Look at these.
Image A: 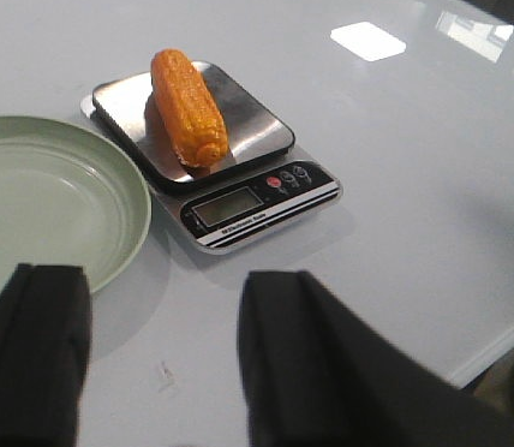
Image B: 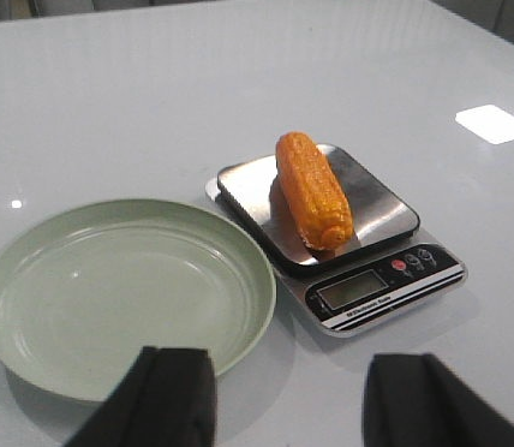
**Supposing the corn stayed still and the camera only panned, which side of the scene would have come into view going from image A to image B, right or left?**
left

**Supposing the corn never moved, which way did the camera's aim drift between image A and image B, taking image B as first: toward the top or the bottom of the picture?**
the bottom

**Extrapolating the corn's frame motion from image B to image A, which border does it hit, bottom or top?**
top

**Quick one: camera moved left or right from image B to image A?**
right

